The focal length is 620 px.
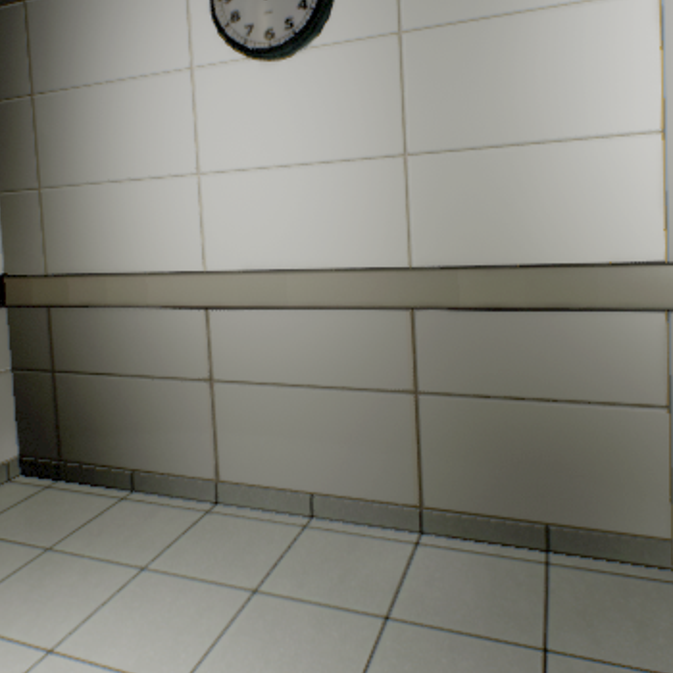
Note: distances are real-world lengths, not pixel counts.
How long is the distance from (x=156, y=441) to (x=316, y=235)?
138 centimetres

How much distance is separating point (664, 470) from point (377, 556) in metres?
1.13

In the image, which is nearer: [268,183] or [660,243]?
[660,243]

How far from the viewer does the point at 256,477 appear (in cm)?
304

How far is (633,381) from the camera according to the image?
7.92ft

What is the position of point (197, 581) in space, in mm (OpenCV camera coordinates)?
(-548, 923, 2491)

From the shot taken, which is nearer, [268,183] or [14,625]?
[14,625]

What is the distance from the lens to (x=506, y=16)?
2.27 m

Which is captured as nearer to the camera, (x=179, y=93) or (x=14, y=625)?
(x=14, y=625)

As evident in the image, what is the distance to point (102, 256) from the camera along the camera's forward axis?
309 centimetres

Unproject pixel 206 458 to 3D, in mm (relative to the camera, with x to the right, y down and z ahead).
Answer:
(-652, 581, 3114)

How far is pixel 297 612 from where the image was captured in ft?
7.54

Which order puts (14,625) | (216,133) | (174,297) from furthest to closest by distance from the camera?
(174,297)
(216,133)
(14,625)

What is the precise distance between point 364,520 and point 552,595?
82 centimetres

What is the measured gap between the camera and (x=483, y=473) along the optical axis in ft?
8.77

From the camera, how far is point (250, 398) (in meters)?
2.97

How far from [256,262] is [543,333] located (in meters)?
1.26

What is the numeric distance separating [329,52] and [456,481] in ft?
6.21

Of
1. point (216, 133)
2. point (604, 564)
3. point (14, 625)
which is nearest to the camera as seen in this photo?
point (14, 625)

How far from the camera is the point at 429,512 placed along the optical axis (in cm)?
277

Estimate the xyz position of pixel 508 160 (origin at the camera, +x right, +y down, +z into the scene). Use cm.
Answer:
(67, -70, 238)

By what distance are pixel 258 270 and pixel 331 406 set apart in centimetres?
70

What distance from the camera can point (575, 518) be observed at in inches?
102
